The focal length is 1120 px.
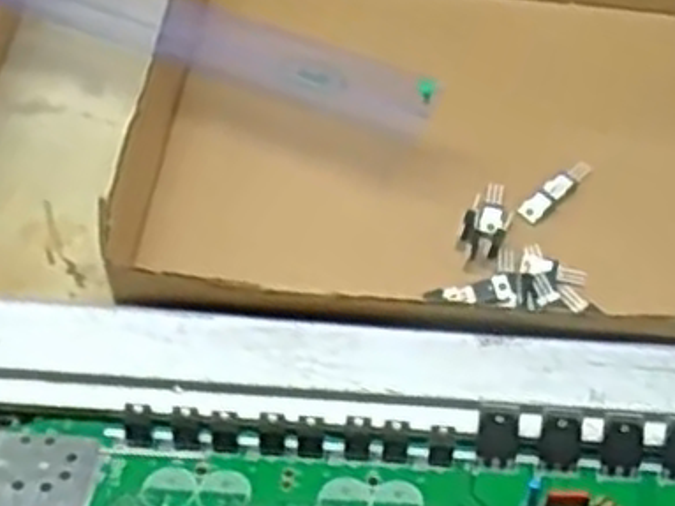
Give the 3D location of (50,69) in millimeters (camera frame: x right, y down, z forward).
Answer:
(-133, -86, 562)

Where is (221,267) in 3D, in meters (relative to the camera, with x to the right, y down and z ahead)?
(-0.049, 0.007, 0.501)

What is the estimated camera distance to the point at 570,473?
0.406 metres

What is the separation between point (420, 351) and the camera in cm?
43.4

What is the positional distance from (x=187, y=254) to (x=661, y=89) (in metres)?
0.253

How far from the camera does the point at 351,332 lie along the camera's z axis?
1.448 feet

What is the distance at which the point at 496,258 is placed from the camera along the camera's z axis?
1.563 feet

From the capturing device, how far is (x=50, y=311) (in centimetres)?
45.4

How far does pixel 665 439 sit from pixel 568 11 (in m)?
0.265

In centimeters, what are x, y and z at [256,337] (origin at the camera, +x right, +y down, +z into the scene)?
(-3.0, 3.3, 44.2)

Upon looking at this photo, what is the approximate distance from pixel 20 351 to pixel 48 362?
0.037 ft

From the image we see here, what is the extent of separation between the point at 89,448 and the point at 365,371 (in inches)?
4.04

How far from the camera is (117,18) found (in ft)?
1.993

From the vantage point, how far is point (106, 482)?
41.2cm

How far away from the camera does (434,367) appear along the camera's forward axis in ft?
1.403

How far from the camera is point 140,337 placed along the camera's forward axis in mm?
441
